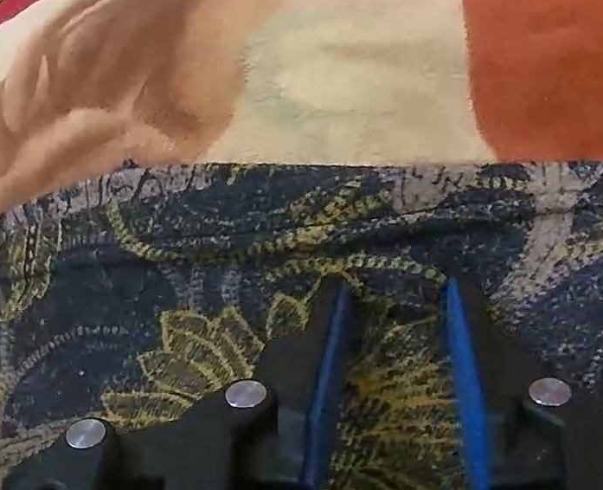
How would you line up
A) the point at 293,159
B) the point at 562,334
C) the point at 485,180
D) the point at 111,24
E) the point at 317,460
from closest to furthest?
the point at 317,460, the point at 562,334, the point at 485,180, the point at 293,159, the point at 111,24

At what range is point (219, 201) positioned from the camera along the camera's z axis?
13.8 cm

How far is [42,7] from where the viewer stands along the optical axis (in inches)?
9.22

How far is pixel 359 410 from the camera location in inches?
4.29

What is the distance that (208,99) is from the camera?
156 mm

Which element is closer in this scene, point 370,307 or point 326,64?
point 370,307

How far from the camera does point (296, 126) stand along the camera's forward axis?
5.73 inches

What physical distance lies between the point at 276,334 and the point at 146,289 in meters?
0.041

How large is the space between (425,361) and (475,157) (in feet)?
0.191

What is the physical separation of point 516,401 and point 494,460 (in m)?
0.012

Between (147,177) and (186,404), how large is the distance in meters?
0.065

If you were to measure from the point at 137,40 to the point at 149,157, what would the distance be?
0.047m

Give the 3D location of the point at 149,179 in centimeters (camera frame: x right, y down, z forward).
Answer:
(-4.4, -1.7, 14.9)

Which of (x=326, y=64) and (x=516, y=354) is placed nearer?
(x=516, y=354)

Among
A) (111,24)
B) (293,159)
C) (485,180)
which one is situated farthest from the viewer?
(111,24)

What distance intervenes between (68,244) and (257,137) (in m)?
0.069

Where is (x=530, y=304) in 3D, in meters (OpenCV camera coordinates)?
(0.048, 0.014, 0.106)

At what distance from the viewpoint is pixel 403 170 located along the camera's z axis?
0.413ft

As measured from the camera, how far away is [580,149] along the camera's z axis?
13.1cm

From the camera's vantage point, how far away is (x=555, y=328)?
0.331 ft

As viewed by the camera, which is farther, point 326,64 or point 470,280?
point 326,64

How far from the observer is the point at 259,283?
5.15 inches

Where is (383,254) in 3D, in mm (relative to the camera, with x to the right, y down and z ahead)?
(19, 2, 123)
